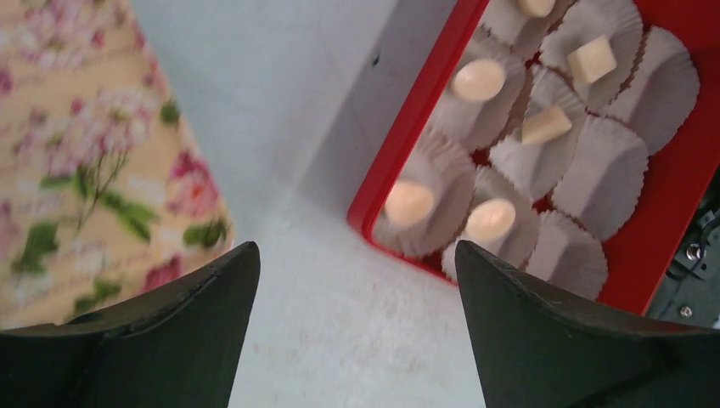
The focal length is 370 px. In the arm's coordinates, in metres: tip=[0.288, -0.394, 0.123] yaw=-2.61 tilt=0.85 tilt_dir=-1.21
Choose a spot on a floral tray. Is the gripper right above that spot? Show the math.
Floral tray: at (115, 221)
Going straight down, the gripper lands at: (327, 221)
Offset right in the image ~ -0.134 m
Offset up in the image ~ 0.002 m
Image right, in the arm's axes = (cos(yaw), sin(yaw)) = (cos(-2.61), sin(-2.61)) = (-0.862, -0.507)
Image up, in the arm's axes = (-sin(yaw), cos(yaw)) = (0.507, -0.862)
Move = offset right * image right + offset up * image up = -0.134 * (-0.862, -0.507) + 0.002 * (0.507, -0.862) = (0.117, 0.066) m
New position = tip + move = (0.288, -0.394) + (0.117, 0.066) = (0.405, -0.328) m
Length of the move = sqrt(0.117**2 + 0.066**2) = 0.134 m
Lined up (within 0.02 m)? 0.134 >= 0.02, so no
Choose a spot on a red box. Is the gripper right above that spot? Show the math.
Red box: at (641, 248)
Going straight down, the gripper lands at: (327, 221)
Offset right in the image ~ 0.225 m
Offset up in the image ~ -0.020 m
Image right, in the arm's axes = (cos(yaw), sin(yaw)) = (cos(-2.61), sin(-2.61)) = (-0.862, -0.507)
Image up, in the arm's axes = (-sin(yaw), cos(yaw)) = (0.507, -0.862)
Move = offset right * image right + offset up * image up = 0.225 * (-0.862, -0.507) + (-0.020) * (0.507, -0.862) = (-0.204, -0.097) m
New position = tip + move = (0.288, -0.394) + (-0.204, -0.097) = (0.084, -0.491) m
Length of the move = sqrt((-0.204)**2 + (-0.097)**2) = 0.226 m
Lined up (within 0.02 m)? 0.226 >= 0.02, so no
